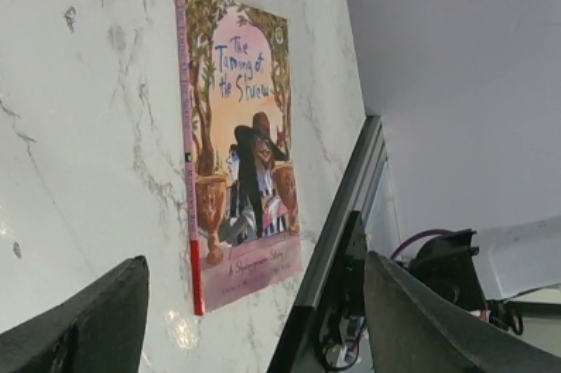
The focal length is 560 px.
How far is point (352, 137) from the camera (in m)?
0.68
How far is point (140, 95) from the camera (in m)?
0.29
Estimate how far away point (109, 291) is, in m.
0.11
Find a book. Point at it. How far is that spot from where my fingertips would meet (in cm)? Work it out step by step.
Where the fingertips would meet: at (254, 268), depth ≈ 14.9 cm
Book: at (232, 44), depth ≈ 36.3 cm
Forward = object depth − fingertip depth = 36.3 − 14.9 = 21.4 cm
Right of the fingertips ≈ -1.7 cm
Down from the fingertips ≈ -12.0 cm
Straight-line distance = √(forward² + right² + down²) = √(21.4² + (-1.7)² + (-12.0)²) = 24.6 cm
